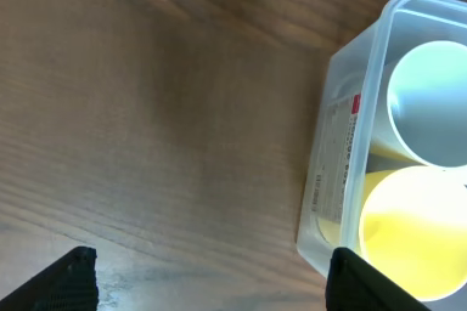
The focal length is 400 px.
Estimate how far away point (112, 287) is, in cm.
28.4
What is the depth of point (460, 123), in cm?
24.1
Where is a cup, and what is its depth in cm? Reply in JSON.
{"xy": [439, 117], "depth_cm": 25.8}
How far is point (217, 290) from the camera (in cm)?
29.4
